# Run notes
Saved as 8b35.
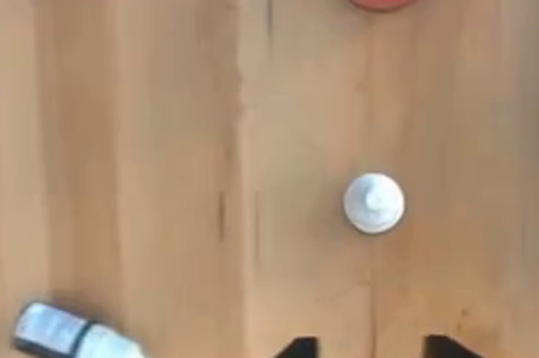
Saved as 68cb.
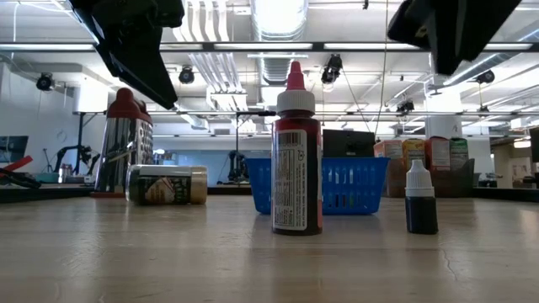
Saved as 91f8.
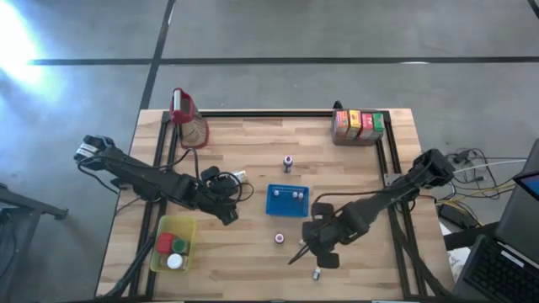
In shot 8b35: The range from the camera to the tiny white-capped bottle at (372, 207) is twenty-two centimetres.
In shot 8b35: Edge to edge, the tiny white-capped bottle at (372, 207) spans two centimetres.
